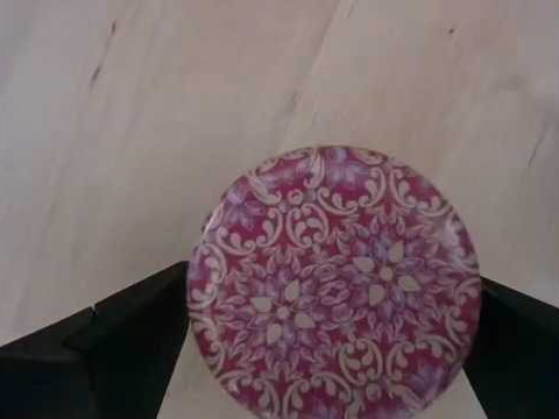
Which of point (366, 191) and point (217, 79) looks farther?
point (217, 79)

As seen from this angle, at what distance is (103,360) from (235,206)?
0.120ft

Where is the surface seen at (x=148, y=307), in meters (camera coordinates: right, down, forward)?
(-0.027, 0.020, 0.078)

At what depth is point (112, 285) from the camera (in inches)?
4.75

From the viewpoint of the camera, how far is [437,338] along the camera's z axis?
0.075 m

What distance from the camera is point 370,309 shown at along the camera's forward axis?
7.6 centimetres

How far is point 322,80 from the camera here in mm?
124

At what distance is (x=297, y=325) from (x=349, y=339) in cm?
1.1

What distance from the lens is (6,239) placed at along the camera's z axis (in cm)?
12.3

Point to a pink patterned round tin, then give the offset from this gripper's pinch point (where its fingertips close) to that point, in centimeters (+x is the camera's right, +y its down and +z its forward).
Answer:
(335,270), offset (0.2, -0.8, -3.3)

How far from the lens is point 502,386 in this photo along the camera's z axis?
0.078 meters

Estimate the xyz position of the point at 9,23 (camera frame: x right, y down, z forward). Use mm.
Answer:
(-93, -64, 129)

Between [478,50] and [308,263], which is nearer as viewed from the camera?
[308,263]

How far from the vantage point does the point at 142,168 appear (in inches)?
4.86

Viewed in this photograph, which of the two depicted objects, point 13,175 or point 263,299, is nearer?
point 263,299

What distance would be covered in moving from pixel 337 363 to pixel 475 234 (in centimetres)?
7.0

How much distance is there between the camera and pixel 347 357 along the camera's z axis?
0.076 metres

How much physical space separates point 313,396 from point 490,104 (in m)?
0.105
